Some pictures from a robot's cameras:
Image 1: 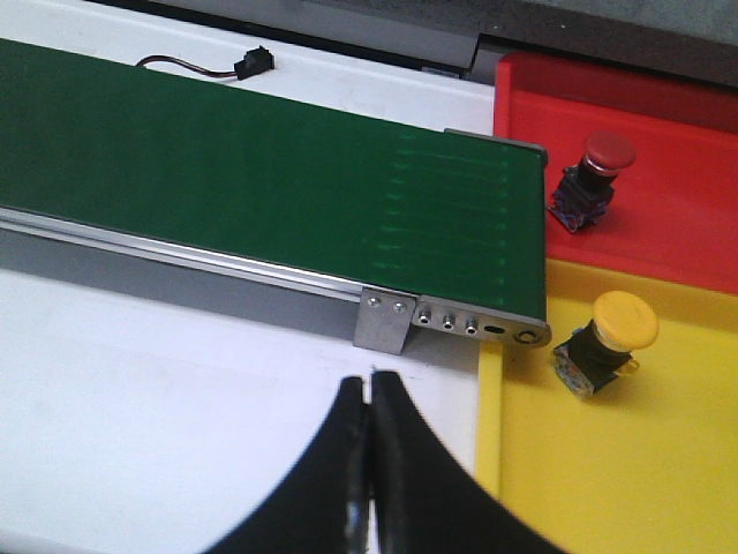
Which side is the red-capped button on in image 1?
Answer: right
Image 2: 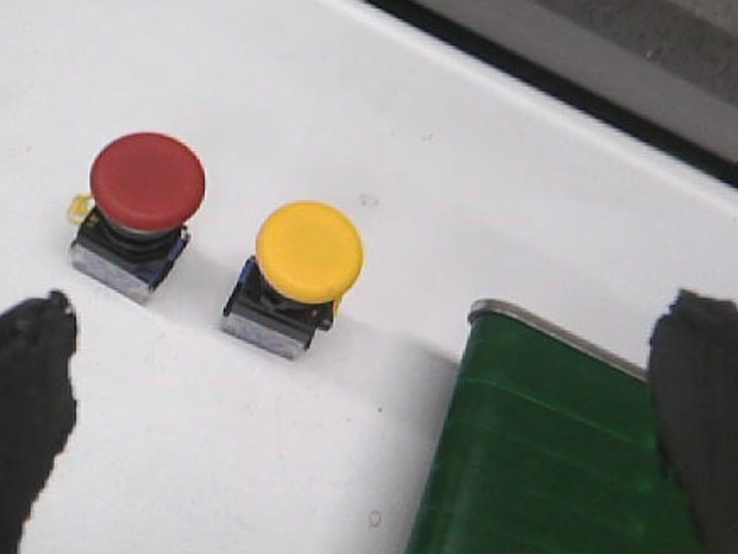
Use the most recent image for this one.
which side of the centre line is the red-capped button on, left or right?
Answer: left
